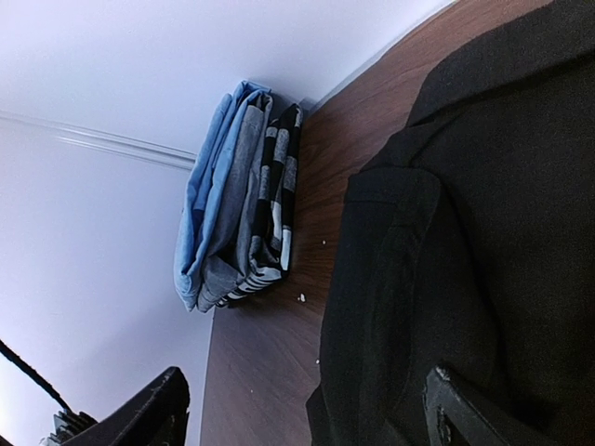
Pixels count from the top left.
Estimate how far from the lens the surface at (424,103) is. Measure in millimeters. 135 mm
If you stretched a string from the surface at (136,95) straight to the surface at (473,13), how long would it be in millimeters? 423 mm
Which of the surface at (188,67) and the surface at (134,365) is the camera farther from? the surface at (134,365)
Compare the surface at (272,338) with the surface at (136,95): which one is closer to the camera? the surface at (272,338)
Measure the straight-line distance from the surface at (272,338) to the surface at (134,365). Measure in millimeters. 439 mm
